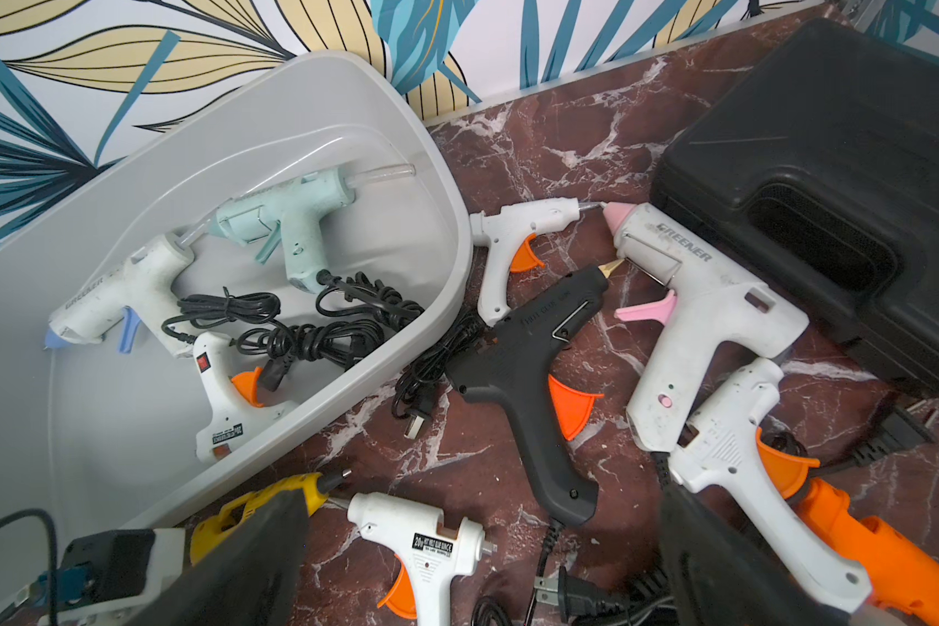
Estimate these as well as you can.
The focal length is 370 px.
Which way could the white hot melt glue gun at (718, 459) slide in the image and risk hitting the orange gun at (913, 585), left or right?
right
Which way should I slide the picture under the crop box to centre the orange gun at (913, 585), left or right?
left
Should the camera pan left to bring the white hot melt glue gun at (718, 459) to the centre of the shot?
no
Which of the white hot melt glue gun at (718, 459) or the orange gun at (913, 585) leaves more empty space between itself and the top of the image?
the orange gun
